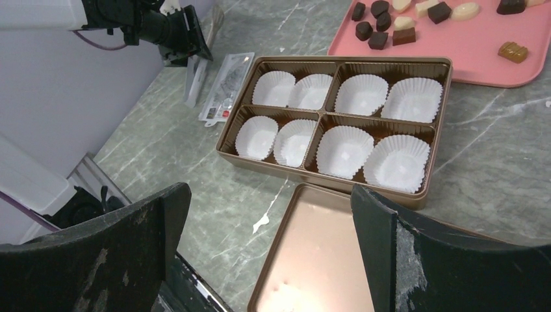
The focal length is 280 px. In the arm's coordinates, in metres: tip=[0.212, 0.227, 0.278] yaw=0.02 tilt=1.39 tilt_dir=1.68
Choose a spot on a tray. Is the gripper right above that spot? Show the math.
Tray: at (467, 41)
Going straight down, the gripper lands at: (361, 260)
Error right in the picture: about 0.201 m
Error up in the picture: about 0.303 m
Picture right, in the arm's axes = (cos(yaw), sin(yaw)) = (cos(0.02), sin(0.02)) = (1.000, 0.020)
Picture up, in the arm's axes = (-sin(yaw), cos(yaw)) = (-0.020, 1.000)
Move = error right * picture right + error up * picture up = 0.201 * (1.000, 0.020) + 0.303 * (-0.020, 1.000) = (0.195, 0.307) m
Goal = tip + move = (0.212, 0.227) + (0.195, 0.307) = (0.407, 0.534) m
Length of the move = sqrt(0.195^2 + 0.307^2) = 0.364 m
Lined up (within 0.02 m)? 0.364 >= 0.02, so no
